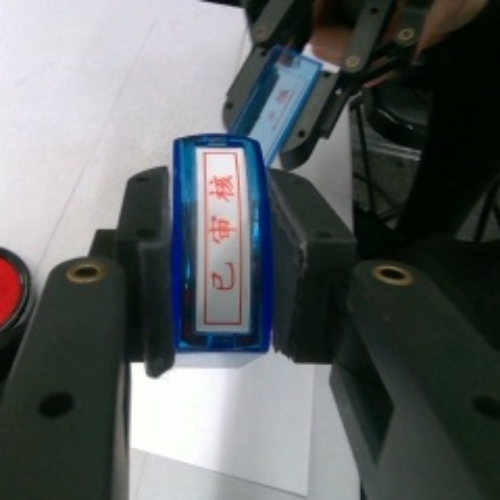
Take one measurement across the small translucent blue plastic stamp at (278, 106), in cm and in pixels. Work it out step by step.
Actual size: about 2.1 cm
Edge pixels: (251, 92), (296, 115)
Size in the image = sqrt((296 - 251)^2 + (115 - 92)^2) = 51 px
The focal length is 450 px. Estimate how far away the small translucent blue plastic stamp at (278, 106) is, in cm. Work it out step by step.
Distance from the camera = focal length * actual size / size in the image = 450 * 2.1 / 51 = 18.5 cm
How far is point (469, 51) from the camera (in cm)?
31.8
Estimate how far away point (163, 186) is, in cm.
10.7
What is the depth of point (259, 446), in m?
0.232
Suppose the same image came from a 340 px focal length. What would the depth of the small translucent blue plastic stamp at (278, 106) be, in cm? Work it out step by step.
Distance from the camera = focal length * actual size / size in the image = 340 * 2.1 / 51 = 14.0 cm
